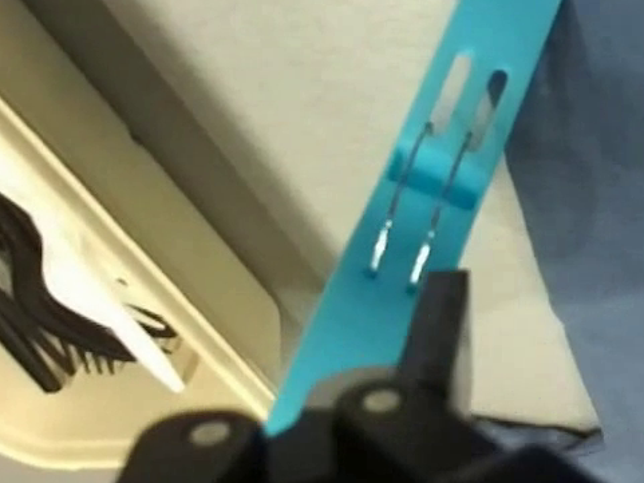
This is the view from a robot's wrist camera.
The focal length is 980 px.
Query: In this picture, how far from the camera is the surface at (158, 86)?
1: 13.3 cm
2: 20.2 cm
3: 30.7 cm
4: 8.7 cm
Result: 3
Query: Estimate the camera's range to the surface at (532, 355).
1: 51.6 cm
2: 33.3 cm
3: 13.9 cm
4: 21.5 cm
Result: 2
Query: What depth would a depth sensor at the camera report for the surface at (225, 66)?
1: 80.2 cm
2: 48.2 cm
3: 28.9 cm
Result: 3
